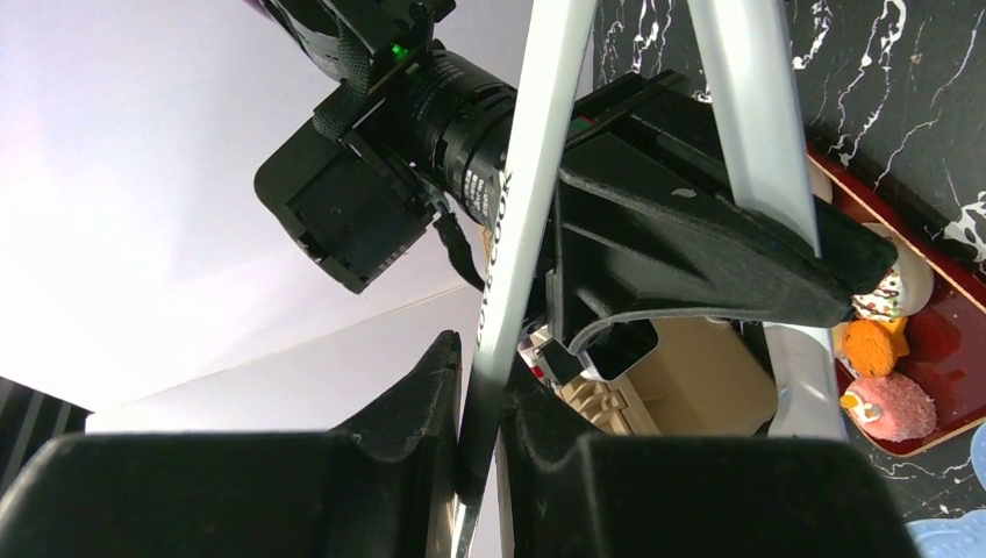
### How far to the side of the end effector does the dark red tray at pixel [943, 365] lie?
right: 31.8 cm

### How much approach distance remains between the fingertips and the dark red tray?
about 9.3 cm

